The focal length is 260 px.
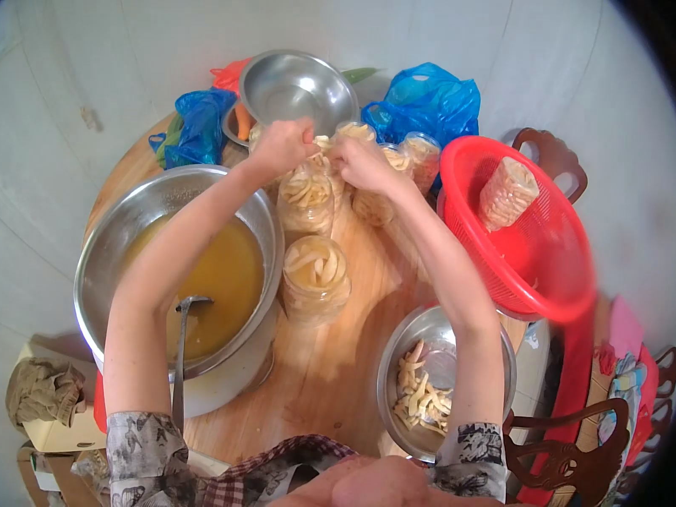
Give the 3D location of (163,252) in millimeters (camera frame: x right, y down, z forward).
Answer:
(-179, -2, 225)

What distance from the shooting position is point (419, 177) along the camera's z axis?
522 millimetres

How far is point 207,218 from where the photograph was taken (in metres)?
0.272

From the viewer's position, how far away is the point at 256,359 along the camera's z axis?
38.2 cm

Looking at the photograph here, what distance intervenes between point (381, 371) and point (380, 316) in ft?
0.445

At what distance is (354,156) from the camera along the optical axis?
1.142 ft

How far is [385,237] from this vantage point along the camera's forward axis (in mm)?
564

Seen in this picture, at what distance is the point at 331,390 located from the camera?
1.302ft

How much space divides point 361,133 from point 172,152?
0.434m

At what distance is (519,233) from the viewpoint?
0.550m

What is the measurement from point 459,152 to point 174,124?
840 millimetres

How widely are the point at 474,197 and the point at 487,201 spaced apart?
0.105 m

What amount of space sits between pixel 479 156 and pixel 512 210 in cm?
14.5

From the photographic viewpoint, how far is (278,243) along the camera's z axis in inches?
14.21

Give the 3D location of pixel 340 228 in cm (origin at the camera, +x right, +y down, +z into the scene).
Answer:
(0.6, -5.3, 56.2)

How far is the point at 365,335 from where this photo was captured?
1.474 feet

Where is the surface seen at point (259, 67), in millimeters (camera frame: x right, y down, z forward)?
(-171, -454, 490)

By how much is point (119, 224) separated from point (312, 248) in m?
0.386
